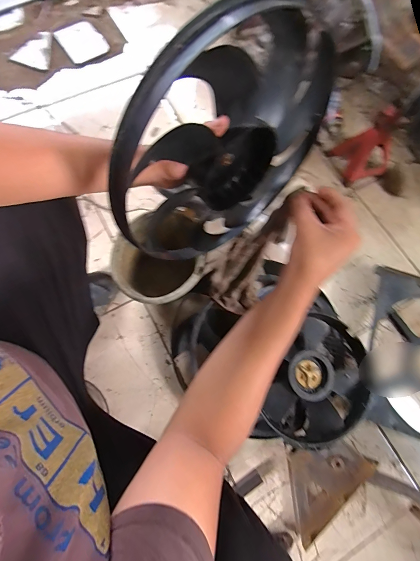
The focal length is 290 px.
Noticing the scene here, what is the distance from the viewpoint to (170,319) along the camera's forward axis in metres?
0.824

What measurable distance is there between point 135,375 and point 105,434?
0.974 feet

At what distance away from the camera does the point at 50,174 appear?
360mm

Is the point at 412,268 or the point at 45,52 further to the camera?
the point at 45,52

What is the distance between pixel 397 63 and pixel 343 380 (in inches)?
30.72

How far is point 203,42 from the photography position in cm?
25.8

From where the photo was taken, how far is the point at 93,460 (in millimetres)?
299

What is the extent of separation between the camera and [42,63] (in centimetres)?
104.6

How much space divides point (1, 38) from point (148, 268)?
3.514ft

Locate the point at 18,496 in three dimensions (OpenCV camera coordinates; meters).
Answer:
(-0.149, 0.168, 0.225)

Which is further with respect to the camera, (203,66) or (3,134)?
(3,134)

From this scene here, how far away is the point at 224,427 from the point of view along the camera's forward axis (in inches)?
13.54

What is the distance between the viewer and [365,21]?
2.237ft

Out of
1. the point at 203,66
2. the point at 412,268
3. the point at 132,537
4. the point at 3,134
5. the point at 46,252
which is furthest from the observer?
the point at 412,268

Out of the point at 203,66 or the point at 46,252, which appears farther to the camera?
the point at 46,252

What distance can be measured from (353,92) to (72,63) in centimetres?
104.6

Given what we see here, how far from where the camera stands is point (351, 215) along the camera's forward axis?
361 millimetres

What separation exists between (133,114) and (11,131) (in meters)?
0.160

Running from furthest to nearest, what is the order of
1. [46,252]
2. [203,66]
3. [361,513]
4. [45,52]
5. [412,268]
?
[45,52] > [412,268] > [361,513] > [46,252] > [203,66]

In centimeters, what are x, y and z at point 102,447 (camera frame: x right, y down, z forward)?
(-17.5, 27.1, 46.7)

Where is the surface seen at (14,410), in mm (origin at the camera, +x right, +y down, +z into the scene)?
(-191, 126, 281)

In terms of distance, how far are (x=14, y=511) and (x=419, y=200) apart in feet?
3.935

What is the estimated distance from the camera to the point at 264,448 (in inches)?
28.80
